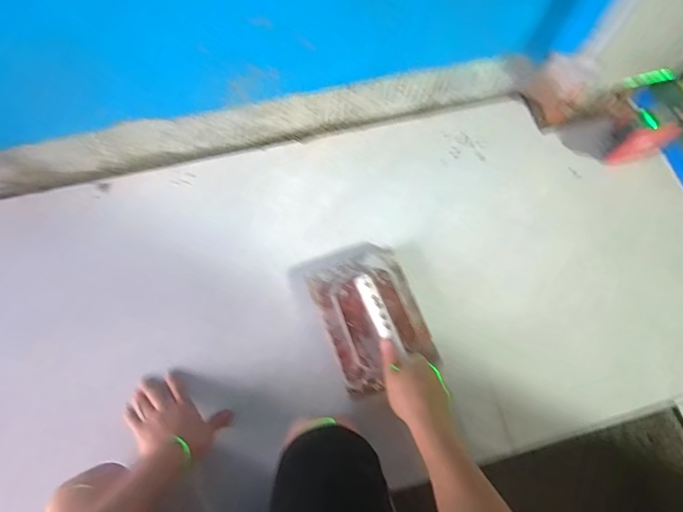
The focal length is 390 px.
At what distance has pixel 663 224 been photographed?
720 mm

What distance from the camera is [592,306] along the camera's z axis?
0.706 meters

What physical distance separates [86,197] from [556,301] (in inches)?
35.45

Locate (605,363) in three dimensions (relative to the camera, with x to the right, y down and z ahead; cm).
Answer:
(45.3, 18.5, 67.0)

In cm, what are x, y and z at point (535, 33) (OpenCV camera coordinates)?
(32.5, -37.4, 65.6)

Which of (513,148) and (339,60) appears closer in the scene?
(339,60)

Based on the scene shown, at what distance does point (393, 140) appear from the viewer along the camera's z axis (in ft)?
2.661

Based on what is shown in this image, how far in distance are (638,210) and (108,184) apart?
100.3 cm

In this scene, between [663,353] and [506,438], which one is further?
[506,438]

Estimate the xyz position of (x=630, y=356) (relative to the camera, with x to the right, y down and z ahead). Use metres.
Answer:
(0.489, 0.170, 0.659)

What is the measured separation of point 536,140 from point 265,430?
81.0cm

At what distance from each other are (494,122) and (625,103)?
266 millimetres

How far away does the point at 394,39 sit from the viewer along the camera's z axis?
660 mm

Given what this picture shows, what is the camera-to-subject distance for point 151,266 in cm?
74.6

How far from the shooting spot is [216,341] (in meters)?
0.785

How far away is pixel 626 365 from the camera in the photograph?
2.154ft

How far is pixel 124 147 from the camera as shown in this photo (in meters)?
0.717

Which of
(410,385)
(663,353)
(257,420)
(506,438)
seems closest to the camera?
(410,385)

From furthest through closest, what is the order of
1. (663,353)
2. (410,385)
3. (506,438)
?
(506,438) > (663,353) > (410,385)

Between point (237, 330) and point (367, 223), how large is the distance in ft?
1.143

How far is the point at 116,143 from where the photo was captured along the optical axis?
0.701 m

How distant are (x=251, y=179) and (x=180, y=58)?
26.1cm

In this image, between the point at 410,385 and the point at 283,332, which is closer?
the point at 410,385
